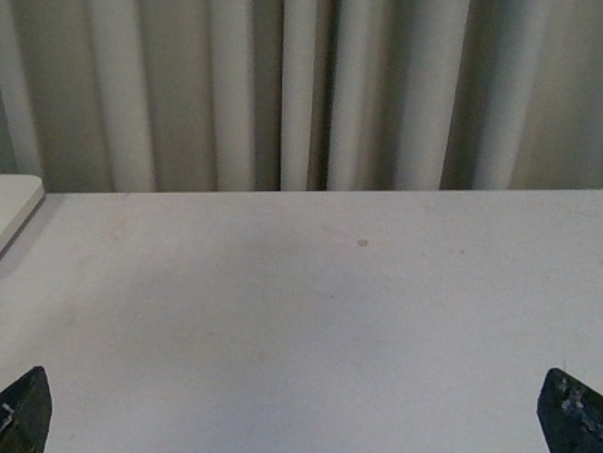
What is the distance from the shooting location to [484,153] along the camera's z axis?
586 mm

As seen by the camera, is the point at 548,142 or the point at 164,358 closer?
the point at 164,358

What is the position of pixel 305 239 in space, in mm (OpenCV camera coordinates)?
(2, 11, 490)

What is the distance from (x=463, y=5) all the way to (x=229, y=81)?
0.205 metres

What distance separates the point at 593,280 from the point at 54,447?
38.7cm

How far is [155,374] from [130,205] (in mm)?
223

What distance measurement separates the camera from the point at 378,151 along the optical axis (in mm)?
596

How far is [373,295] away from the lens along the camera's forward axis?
428 mm

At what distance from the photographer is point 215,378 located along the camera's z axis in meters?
0.344

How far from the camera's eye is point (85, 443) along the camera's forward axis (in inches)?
11.64

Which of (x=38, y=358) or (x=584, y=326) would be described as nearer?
(x=38, y=358)

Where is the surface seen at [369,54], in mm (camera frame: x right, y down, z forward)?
(57, -148, 528)

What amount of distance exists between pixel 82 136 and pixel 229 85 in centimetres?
15.8

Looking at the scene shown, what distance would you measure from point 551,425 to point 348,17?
45.8 cm

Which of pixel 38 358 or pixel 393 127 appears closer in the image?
pixel 38 358

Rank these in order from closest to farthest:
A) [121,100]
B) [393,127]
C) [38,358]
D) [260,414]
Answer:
[260,414] < [38,358] < [121,100] < [393,127]

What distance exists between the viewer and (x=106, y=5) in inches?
19.71

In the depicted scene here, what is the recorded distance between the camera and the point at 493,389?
0.353m

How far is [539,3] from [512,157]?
13.5 cm

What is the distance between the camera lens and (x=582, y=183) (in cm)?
65.2

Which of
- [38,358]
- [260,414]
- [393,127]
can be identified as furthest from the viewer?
[393,127]

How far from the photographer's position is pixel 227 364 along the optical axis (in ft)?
1.167

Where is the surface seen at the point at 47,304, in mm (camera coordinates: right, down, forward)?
(-177, 54, 394)
